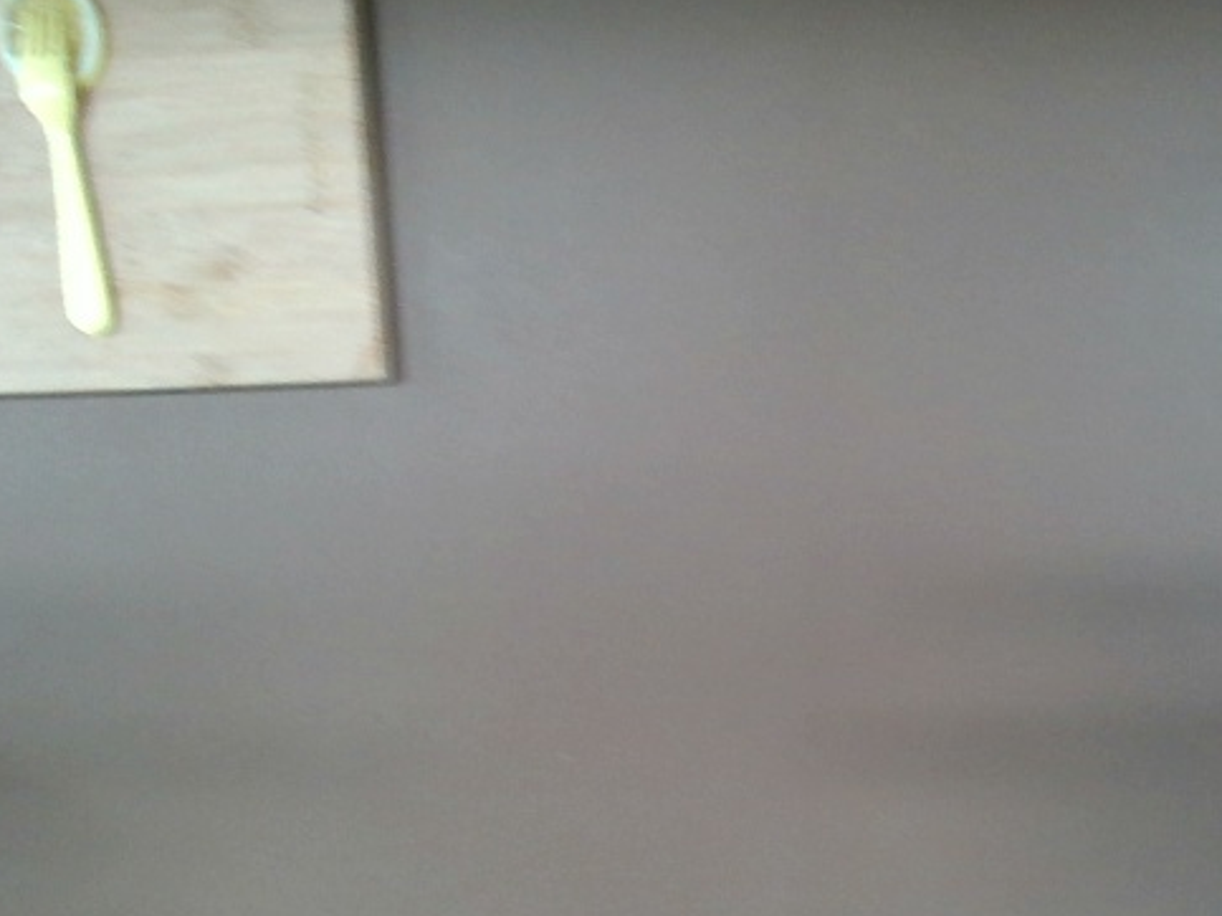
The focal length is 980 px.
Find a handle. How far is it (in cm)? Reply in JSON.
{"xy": [84, 274], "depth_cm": 52.8}
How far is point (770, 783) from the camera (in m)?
0.574
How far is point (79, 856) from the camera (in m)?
0.621
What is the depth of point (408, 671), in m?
0.578
